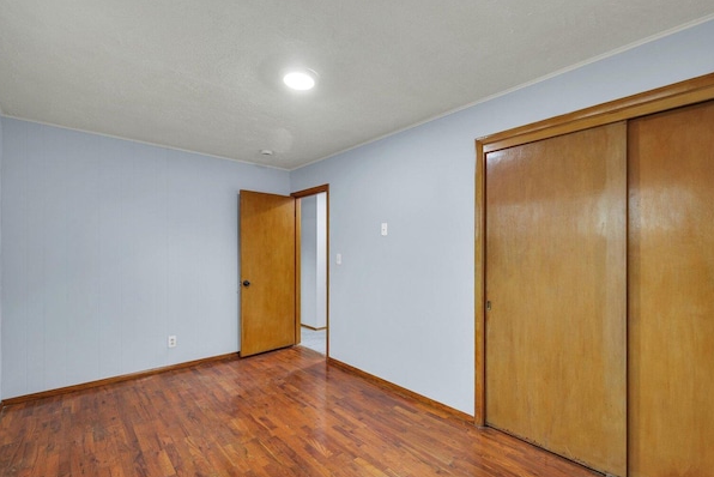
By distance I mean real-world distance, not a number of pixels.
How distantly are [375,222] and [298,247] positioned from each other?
5.28 feet

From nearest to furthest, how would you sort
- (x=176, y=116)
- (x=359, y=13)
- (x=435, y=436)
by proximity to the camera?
(x=359, y=13)
(x=435, y=436)
(x=176, y=116)

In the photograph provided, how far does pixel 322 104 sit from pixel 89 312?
2.93m

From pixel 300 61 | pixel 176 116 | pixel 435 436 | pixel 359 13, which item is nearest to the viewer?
pixel 359 13

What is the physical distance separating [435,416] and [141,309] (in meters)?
3.06

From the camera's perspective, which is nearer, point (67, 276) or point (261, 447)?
point (261, 447)

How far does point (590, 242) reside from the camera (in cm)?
199

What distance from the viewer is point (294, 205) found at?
4.59m

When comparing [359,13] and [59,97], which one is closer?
[359,13]

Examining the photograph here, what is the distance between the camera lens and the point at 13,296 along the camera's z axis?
2.76 metres

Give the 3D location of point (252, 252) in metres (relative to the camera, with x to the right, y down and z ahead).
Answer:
(-1.32, 0.18, 4.13)

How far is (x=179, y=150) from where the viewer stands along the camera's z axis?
146 inches

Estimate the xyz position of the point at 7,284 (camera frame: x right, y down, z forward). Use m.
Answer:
(-2.94, 0.39, 2.74)

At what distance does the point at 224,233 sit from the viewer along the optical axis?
405 cm

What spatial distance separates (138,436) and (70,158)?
254cm

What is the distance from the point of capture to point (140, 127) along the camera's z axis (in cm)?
302

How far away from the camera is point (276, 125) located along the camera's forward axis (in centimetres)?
298

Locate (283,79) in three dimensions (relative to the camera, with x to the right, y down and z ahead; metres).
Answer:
(-0.48, -1.03, 2.16)

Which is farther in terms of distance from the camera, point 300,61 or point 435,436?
point 435,436

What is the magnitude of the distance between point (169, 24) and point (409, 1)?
1.17 metres

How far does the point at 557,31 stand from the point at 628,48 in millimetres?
476

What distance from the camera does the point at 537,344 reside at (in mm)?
2196

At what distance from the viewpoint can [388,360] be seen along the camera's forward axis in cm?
317
